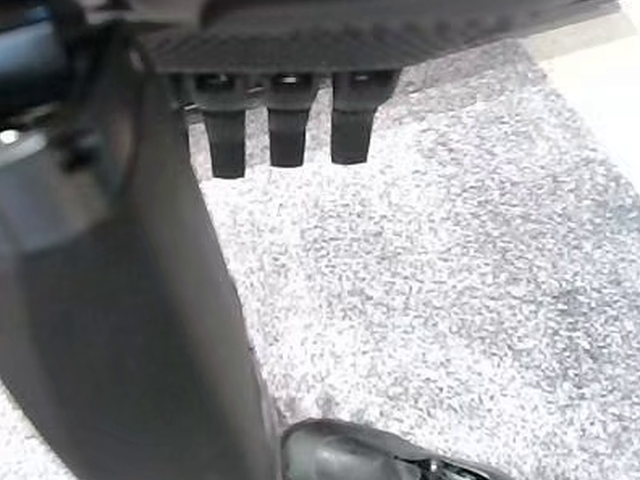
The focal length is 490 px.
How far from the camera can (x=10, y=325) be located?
5.9cm

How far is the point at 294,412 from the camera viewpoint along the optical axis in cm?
42.9

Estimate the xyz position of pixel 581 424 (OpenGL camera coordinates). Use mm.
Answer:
(212, -151, -458)

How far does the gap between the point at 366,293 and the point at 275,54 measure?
0.412 metres

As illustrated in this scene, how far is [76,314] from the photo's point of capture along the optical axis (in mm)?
61

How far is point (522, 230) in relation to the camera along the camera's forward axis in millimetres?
508

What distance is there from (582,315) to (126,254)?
501mm

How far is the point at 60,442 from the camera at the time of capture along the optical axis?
0.071m

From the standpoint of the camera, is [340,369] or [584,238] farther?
[584,238]

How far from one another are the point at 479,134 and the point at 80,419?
52.7 centimetres

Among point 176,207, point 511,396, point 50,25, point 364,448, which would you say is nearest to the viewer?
point 50,25

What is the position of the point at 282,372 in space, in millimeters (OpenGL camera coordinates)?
(-36, -116, -438)

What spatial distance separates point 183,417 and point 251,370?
23 millimetres

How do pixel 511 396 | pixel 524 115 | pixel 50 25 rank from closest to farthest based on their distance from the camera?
pixel 50 25
pixel 511 396
pixel 524 115

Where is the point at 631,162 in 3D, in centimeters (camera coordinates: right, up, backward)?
(30.9, 8.1, -54.7)

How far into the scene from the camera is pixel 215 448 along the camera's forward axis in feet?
0.281

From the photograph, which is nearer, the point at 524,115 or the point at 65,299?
the point at 65,299

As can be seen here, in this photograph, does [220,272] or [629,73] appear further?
[629,73]

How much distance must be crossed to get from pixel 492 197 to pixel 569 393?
0.184 m

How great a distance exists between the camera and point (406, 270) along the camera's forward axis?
482mm

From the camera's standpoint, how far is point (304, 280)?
1.528 ft

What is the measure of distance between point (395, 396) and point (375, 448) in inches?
2.12

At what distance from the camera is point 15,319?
0.058m
